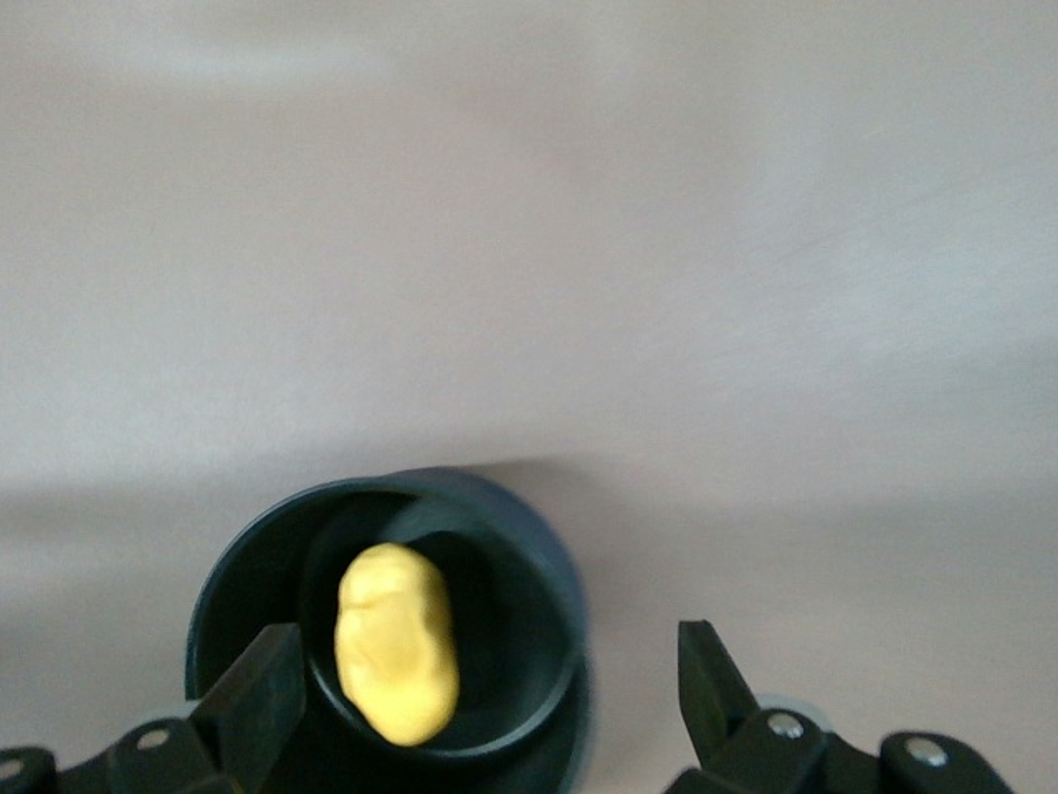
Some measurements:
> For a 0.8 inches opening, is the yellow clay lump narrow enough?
No.
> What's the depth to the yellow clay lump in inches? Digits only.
10.9
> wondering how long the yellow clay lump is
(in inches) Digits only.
3.4
